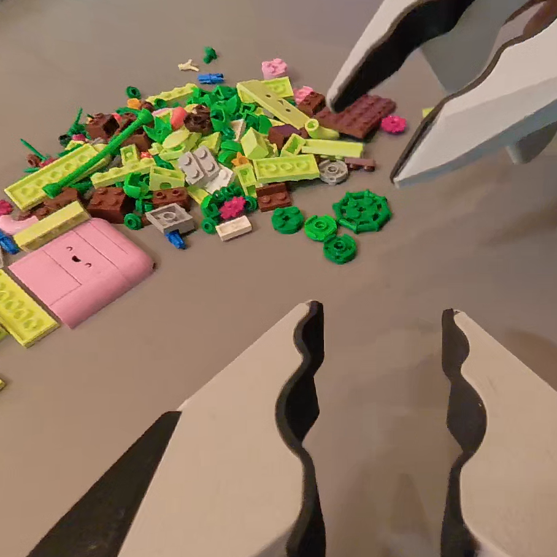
Which has the larger depth value, pixel 512,456 or the grey table at 505,284?

grey table at 505,284

Which has the larger depth value, pixel 412,129 or pixel 256,386?

pixel 412,129

Which has the larger depth value, pixel 216,425 or pixel 543,342?

pixel 543,342

Which has the larger depth value, pixel 399,221 or pixel 374,380?

pixel 399,221

Pixel 543,342 to pixel 216,425, how far, in centimeters? Number only.

15.9

